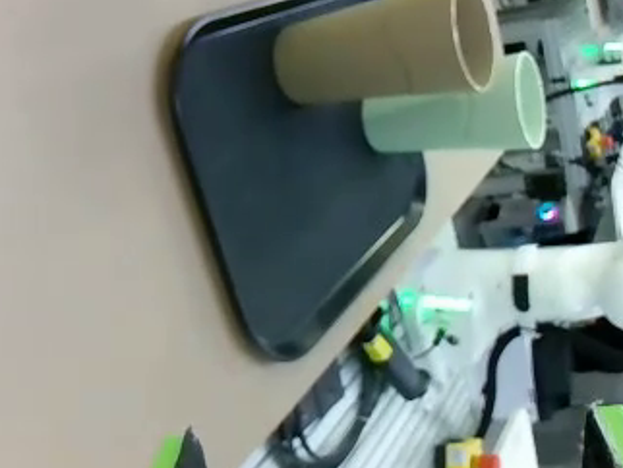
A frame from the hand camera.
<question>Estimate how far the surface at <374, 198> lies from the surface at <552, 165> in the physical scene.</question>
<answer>1963mm</answer>
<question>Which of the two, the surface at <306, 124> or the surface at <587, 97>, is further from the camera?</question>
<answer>the surface at <587, 97></answer>
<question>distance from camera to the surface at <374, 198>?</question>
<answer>679mm</answer>
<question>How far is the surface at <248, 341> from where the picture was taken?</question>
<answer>514mm</answer>
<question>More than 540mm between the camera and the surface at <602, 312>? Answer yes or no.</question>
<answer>yes</answer>
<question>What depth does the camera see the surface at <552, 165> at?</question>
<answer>2453mm</answer>
